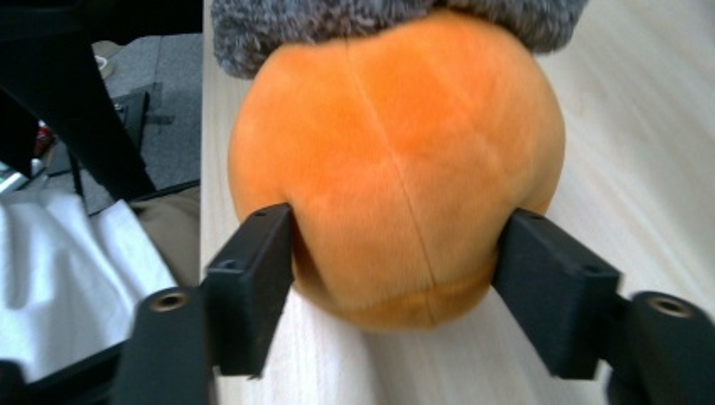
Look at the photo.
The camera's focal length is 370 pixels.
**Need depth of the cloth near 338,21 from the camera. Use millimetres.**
around 92 millimetres

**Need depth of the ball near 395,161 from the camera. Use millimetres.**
around 85 millimetres

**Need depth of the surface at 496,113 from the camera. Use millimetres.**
around 86 millimetres

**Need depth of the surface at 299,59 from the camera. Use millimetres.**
around 114 millimetres

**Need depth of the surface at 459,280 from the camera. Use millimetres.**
around 91 millimetres

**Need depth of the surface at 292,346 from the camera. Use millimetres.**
around 171 millimetres

